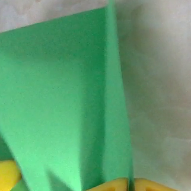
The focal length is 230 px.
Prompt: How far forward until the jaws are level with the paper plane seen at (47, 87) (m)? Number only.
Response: 0.039

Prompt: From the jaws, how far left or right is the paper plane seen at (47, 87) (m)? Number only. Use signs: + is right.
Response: -0.042

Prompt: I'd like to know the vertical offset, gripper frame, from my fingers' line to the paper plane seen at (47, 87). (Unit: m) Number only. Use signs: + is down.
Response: -0.028

